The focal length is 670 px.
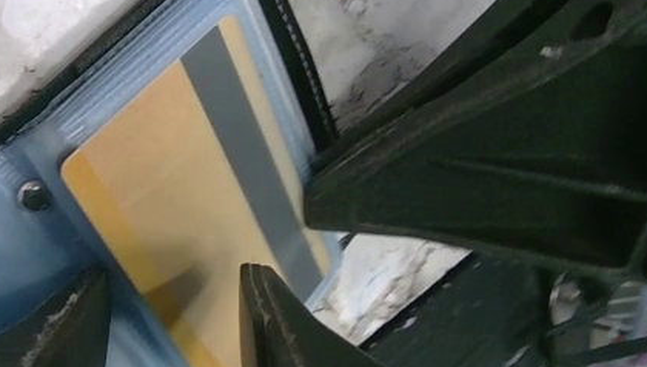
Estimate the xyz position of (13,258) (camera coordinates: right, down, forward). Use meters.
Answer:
(-0.062, 0.015, 0.125)

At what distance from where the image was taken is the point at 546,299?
33.4 centimetres

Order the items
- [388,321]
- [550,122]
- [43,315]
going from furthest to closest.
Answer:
[388,321], [550,122], [43,315]

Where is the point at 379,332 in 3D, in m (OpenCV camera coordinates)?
(0.019, 0.054, 0.247)

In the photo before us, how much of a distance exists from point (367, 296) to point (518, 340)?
0.126 m

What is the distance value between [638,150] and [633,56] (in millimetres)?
23

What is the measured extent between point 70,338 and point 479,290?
0.222m

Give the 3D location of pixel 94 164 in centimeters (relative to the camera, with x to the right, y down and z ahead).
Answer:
(-4.6, -0.4, 12.9)

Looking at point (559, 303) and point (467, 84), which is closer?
point (467, 84)

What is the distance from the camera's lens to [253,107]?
16.1 cm

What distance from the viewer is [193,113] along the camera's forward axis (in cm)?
14.7

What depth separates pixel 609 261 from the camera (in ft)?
0.570

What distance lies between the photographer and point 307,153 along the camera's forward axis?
184 millimetres

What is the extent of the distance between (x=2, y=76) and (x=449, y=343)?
0.697 feet

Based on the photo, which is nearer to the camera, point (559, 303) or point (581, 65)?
point (581, 65)

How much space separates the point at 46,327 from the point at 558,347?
0.993 ft

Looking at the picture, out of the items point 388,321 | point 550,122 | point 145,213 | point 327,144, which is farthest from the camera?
point 388,321

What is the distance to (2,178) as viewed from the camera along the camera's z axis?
0.121m

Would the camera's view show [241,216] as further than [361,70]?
No

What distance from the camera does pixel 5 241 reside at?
0.123 meters

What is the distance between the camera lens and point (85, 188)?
0.128 metres

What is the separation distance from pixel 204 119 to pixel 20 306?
5.7 cm

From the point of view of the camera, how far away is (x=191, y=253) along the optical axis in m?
0.155
